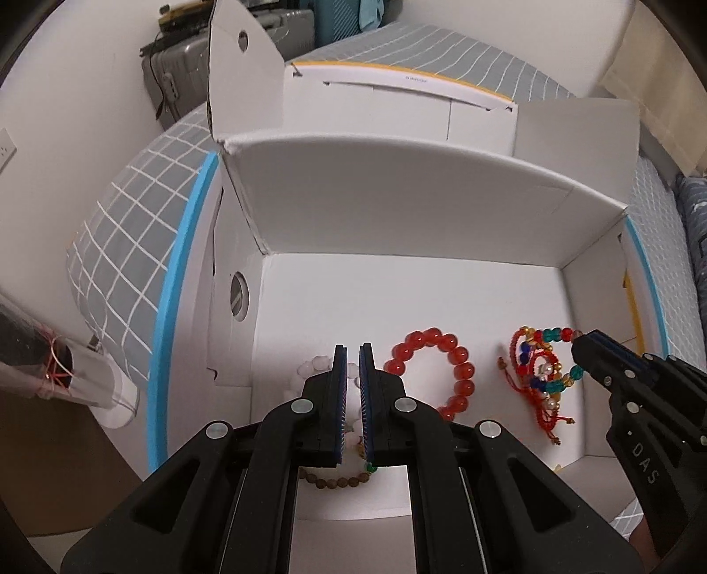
Comparing the surface at <257, 152> and the surface at <520, 305>, the smaller distance from the camera belongs to the surface at <257, 152>.
From the viewpoint of this photo, the surface at <337, 243> is 8.6 in away.
The camera's distance to the surface at <240, 209> comes out to 6.5 in.
